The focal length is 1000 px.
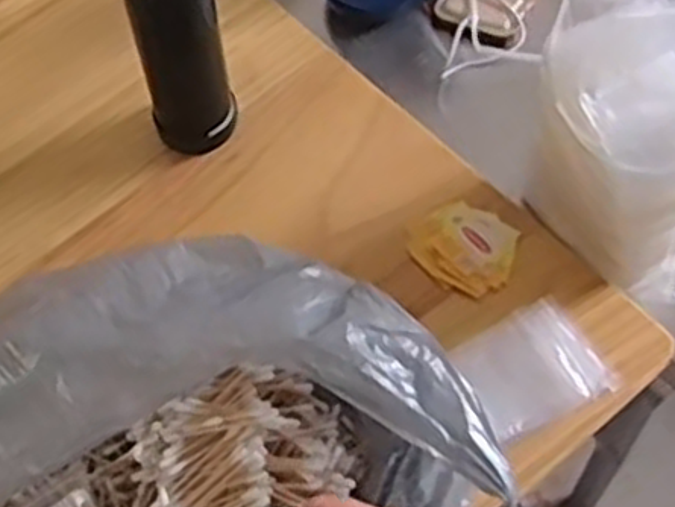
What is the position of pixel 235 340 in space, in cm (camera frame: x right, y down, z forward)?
(-5.9, 5.0, 57.4)

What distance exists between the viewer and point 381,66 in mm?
971

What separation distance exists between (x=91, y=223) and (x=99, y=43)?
17.9 cm

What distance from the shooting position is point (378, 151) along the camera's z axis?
31.63 inches

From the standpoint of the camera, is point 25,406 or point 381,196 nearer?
point 25,406

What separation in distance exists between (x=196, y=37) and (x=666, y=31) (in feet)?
1.08

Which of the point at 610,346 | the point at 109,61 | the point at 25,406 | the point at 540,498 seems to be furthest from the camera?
the point at 540,498

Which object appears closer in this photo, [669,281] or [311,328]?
[311,328]

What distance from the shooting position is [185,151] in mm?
809

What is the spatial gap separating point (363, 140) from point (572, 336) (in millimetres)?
233

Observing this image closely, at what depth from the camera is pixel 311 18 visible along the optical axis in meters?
1.00

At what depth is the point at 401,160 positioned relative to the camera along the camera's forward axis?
799mm

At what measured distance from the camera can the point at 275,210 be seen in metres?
0.78

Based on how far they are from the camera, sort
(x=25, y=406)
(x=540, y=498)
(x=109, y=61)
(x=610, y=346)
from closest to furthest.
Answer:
(x=25, y=406), (x=610, y=346), (x=109, y=61), (x=540, y=498)

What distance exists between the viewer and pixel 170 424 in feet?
2.00

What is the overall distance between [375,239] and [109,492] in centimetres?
27.0

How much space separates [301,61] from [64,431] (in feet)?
1.33

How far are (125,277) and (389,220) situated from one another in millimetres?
228

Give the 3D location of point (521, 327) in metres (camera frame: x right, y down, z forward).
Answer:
(0.127, 0.051, 0.704)

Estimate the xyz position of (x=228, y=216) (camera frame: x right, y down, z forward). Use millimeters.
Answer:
(-87, -30, 785)

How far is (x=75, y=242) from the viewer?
2.540 feet

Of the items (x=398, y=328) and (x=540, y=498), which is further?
(x=540, y=498)

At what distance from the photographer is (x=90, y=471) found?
641mm
